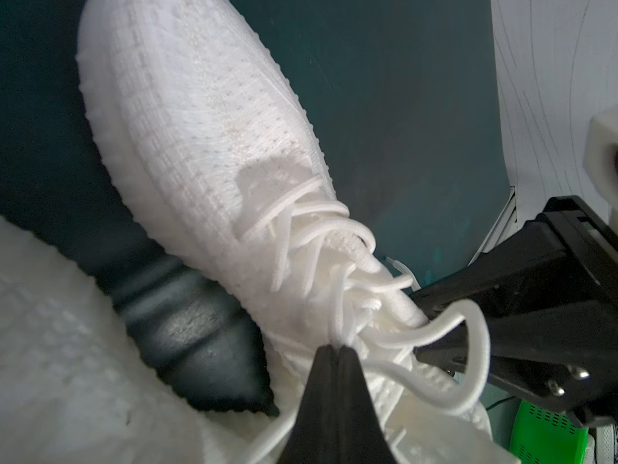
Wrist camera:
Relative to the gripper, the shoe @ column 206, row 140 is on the left.
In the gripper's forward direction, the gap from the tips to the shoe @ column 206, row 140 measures 31 millimeters.
